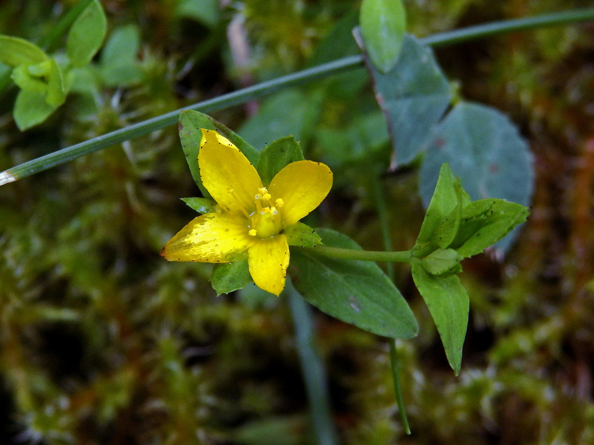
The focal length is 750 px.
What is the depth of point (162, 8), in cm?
8.4
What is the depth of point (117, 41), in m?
0.079
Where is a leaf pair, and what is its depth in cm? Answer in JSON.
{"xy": [452, 245], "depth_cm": 5.4}
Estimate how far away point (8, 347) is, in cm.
7.8
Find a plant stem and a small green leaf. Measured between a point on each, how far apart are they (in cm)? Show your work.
Plant stem: at (362, 254), depth ≈ 5.3 cm
Small green leaf: at (351, 289), depth ≈ 5.6 cm
Gap in the image plane ≈ 0.3 cm
Depth gap = 5.6 − 5.3 = 0.3 cm
Distance = √(gap in the image plane² + depth gap²) = √(0.3² + 0.3²) = 0.4 cm
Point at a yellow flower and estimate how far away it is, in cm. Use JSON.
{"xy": [249, 211], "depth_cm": 5.7}
